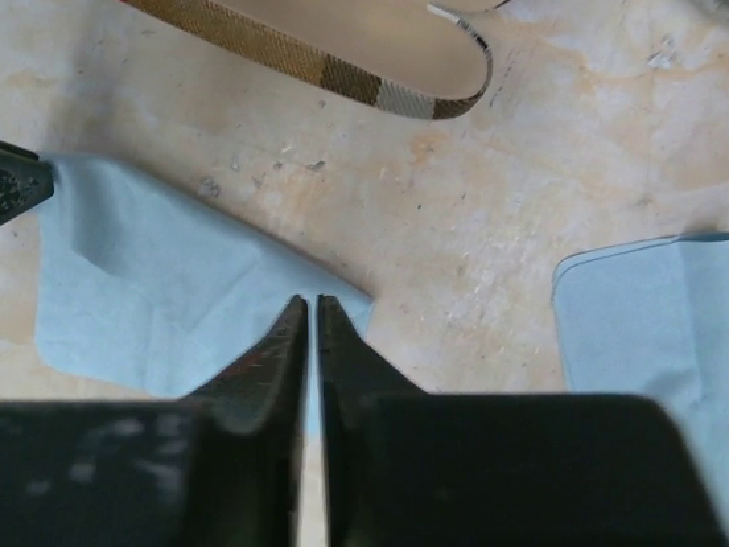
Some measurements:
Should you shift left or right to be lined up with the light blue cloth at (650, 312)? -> It's right for the light blue cloth at (650, 312).
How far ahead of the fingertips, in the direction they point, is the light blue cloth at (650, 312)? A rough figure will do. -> Something like 0.02 meters.
